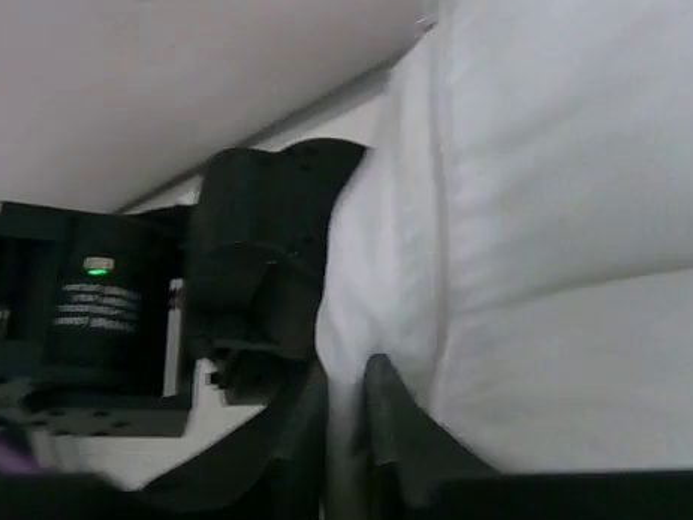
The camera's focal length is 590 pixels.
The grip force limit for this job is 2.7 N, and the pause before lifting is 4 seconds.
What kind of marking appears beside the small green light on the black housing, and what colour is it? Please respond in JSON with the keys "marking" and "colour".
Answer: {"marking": "printed text", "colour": "white"}
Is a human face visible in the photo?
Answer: No, none is visible.
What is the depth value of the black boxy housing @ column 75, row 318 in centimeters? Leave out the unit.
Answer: 19.9
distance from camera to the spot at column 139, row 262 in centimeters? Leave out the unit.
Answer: 21.7
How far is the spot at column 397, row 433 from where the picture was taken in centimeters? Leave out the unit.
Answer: 9.2
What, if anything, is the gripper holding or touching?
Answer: White fabric
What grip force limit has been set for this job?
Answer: The grip force limit is 2.7 N.
